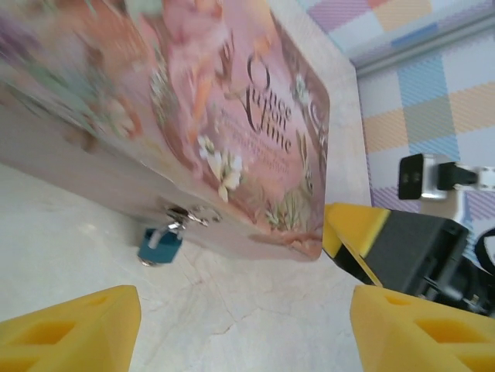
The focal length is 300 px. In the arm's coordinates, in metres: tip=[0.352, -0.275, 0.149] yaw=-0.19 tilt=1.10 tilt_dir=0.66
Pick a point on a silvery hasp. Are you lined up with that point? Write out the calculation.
Silvery hasp: pixel (188, 215)
Spot straight below the gripper: (58, 290)
Error right in the picture ≈ 0.043 m
Error up in the picture ≈ 0.042 m
Picture right, in the arm's axes = (cos(yaw), sin(yaw)) = (cos(-0.19), sin(-0.19)) = (0.982, -0.189)
Picture up, in the arm's axes = (-sin(yaw), cos(yaw)) = (0.189, 0.982)
Move = error right × picture right + error up × picture up = 0.043 × (0.982, -0.189) + 0.042 × (0.189, 0.982) = (0.050, 0.033) m
New position = tip + move = (0.352, -0.275) + (0.050, 0.033) = (0.402, -0.242) m
Length of the move = √(0.050² + 0.033²) = 0.060 m
Lined up (within 0.02 m)? 0.060 ≥ 0.02, so no
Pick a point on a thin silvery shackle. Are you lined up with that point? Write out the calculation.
Thin silvery shackle: pixel (155, 239)
Spot straight below the gripper: (58, 290)
Error right in the picture ≈ 0.040 m
Error up in the picture ≈ 0.030 m
Picture right, in the arm's axes = (cos(yaw), sin(yaw)) = (cos(-0.19), sin(-0.19)) = (0.982, -0.189)
Picture up, in the arm's axes = (-sin(yaw), cos(yaw)) = (0.189, 0.982)
Move = error right × picture right + error up × picture up = 0.040 × (0.982, -0.189) + 0.030 × (0.189, 0.982) = (0.045, 0.022) m
New position = tip + move = (0.352, -0.275) + (0.045, 0.022) = (0.397, -0.253) m
Length of the move = √(0.045² + 0.022²) = 0.050 m
Lined up (within 0.02 m)? 0.050 ≥ 0.02, so no
